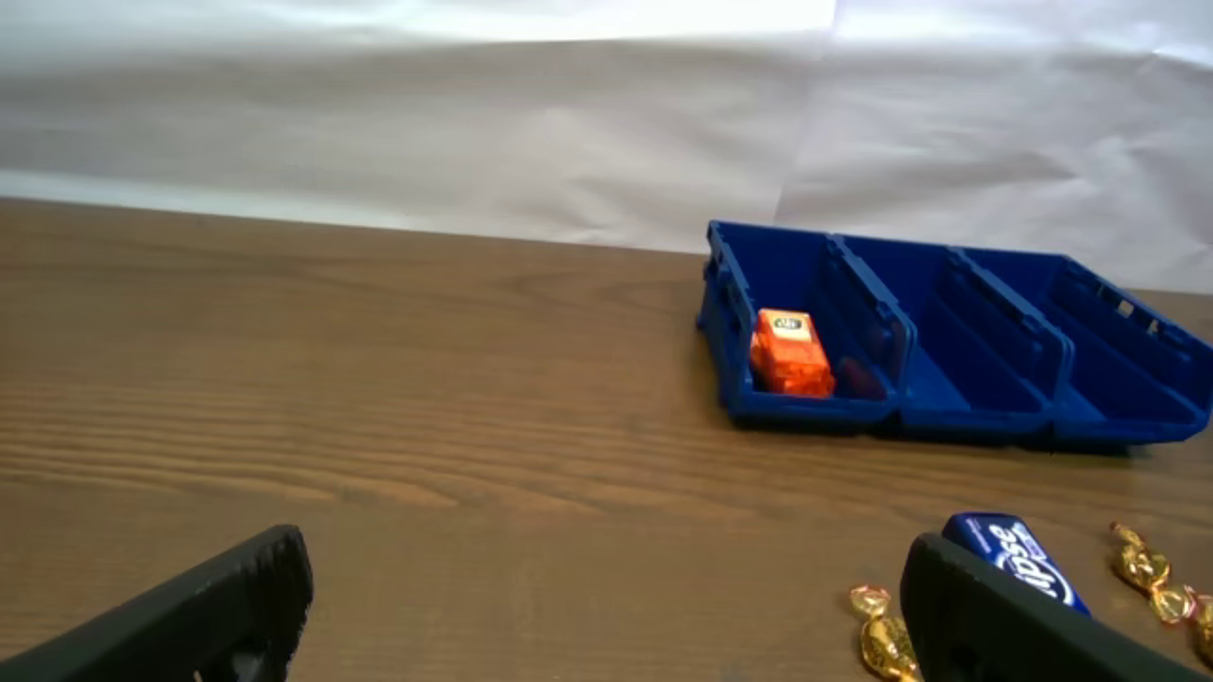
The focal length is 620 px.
**Which of the orange candy located at (789, 360) and the blue mint box located at (992, 533) is the camera farther from?**
The orange candy.

**Quick one: is the orange candy located at (789, 360) under 7 centimetres wide? Return a boolean.**
True

**Estimate depth: the gold-wrapped candy located at (886, 650). Use centimeters.**
Around 26.3 centimetres.

